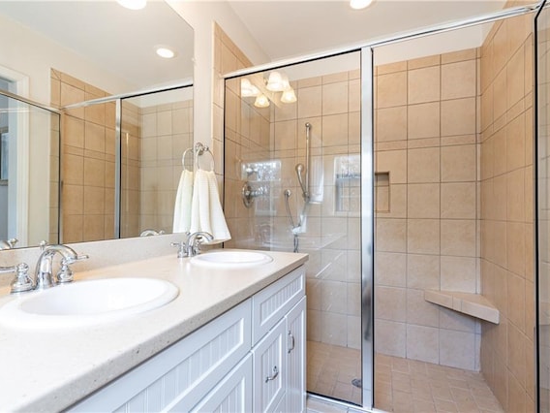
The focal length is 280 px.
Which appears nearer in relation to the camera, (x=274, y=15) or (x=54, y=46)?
(x=54, y=46)

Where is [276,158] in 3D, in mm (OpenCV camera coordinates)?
(8, -400, 2313)

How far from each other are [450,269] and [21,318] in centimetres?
241

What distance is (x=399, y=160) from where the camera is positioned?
2248mm

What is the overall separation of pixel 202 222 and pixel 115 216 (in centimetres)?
43

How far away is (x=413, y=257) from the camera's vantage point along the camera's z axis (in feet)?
7.24

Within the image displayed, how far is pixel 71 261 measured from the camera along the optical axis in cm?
78

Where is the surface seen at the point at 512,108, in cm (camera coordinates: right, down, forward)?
(131, -54, 159)

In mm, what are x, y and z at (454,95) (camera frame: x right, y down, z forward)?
(1334, -827, 2134)

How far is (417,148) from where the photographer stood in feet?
7.23

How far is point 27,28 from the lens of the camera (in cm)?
82

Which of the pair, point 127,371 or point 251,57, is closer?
point 127,371

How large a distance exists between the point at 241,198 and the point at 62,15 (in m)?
1.38

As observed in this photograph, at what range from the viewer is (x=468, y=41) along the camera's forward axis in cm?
210

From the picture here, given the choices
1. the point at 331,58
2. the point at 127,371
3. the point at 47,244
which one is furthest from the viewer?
the point at 331,58

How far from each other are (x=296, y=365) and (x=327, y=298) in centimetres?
92

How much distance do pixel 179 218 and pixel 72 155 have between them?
57 centimetres

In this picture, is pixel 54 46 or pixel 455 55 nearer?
pixel 54 46

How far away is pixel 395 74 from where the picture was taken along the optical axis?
228cm

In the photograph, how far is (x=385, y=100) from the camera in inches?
90.7

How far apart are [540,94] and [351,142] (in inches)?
37.8

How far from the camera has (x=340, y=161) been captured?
2121 millimetres

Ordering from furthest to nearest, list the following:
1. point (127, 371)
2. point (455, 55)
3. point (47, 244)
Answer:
point (455, 55), point (47, 244), point (127, 371)
